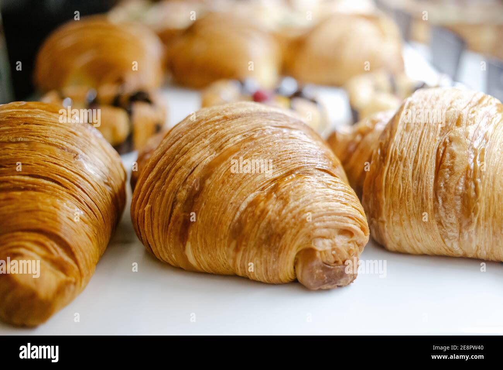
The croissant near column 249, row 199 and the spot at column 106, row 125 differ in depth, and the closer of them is the croissant near column 249, row 199.
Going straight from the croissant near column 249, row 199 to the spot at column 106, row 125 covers 18.7 cm.
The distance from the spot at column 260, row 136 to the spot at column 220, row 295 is 7.4 cm.
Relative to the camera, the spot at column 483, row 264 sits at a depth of 35.0 cm.
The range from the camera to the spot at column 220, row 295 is 33.2 cm.
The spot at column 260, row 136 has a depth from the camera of 33.9 cm.
